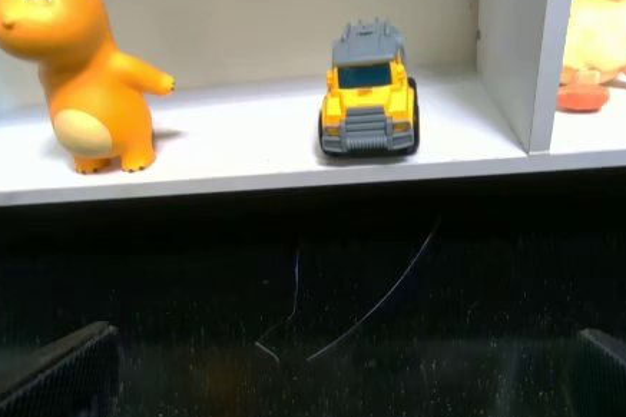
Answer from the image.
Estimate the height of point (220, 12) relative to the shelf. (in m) Its height is 0.068 m.
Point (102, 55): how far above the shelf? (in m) Its height is 0.082 m.
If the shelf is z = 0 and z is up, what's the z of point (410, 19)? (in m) Its height is 0.043 m.
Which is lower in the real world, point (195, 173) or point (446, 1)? It's point (195, 173).
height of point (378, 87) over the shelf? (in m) It's 0.044 m up.
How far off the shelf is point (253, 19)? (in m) It's 0.058 m up.
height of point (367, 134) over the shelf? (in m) It's 0.026 m up.
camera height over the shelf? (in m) The camera is at 0.146 m.
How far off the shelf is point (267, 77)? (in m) Its height is 0.000 m.
